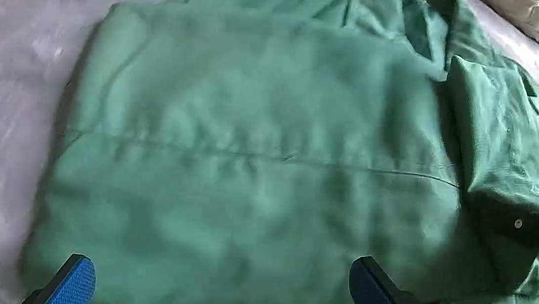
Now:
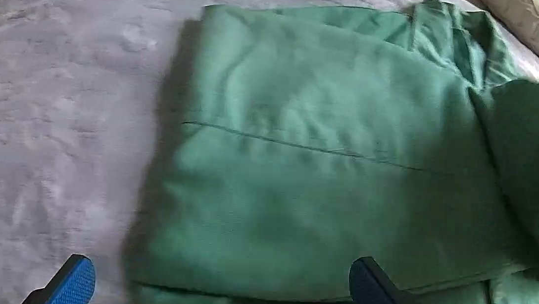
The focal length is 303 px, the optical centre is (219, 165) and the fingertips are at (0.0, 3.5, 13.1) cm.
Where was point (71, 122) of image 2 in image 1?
out of view
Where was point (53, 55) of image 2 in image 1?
out of view
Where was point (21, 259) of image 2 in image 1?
out of view
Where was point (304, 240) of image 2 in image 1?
[178, 255]
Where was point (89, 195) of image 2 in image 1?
out of view
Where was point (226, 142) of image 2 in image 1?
[102, 149]
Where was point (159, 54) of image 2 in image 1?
[64, 61]
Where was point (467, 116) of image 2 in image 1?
[421, 97]
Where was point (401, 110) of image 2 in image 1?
[323, 97]
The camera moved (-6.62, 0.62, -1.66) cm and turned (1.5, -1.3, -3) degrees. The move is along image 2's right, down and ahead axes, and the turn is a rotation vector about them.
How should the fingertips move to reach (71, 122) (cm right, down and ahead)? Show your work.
Same point in image 1: out of view, so can't triangulate
Estimated depth ≈ 19.9 cm
Right of the camera ≈ -10.7 cm
Down from the camera ≈ -3.1 cm
From the fingertips = (right, down, depth) − fingertips = (-10.7, -3.1, 19.9) − (0.0, 3.5, 13.1) = (-10.7, -6.6, 6.8) cm
Between the fingers? no
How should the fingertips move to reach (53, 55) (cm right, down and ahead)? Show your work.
Same point in image 1: out of view, so can't triangulate
Estimated depth ≈ 22.2 cm
Right of the camera ≈ -14.5 cm
Down from the camera ≈ -9.5 cm
From the fingertips = (right, down, depth) − fingertips = (-14.5, -9.5, 22.2) − (0.0, 3.5, 13.1) = (-14.5, -13.0, 9.1) cm
Between the fingers? no
